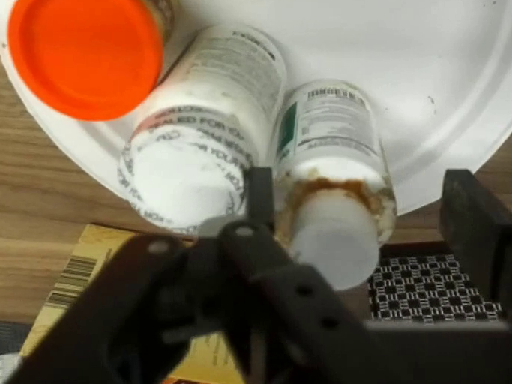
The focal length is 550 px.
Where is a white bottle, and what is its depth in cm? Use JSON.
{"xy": [199, 142], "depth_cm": 15.8}
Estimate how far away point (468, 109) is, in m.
0.225
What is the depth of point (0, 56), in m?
0.244
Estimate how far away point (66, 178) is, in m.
0.274
